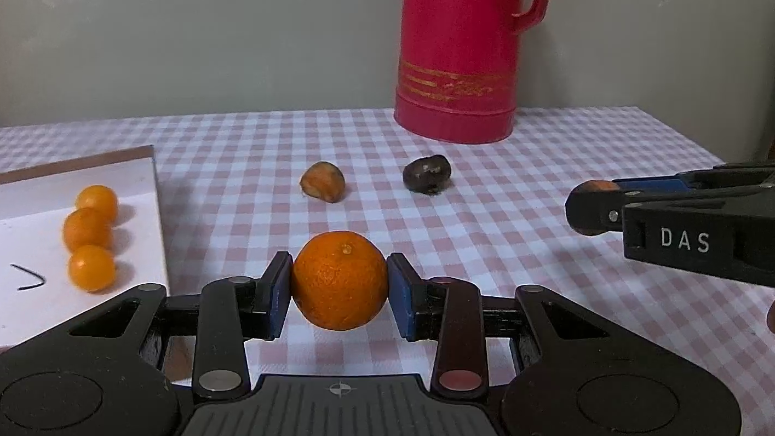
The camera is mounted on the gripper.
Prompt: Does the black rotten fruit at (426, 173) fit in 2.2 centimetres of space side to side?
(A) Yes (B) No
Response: (B)

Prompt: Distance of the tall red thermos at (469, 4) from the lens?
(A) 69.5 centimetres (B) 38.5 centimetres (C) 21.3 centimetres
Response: (B)

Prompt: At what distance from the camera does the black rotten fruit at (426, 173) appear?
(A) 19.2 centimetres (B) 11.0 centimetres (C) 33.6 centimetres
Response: (C)

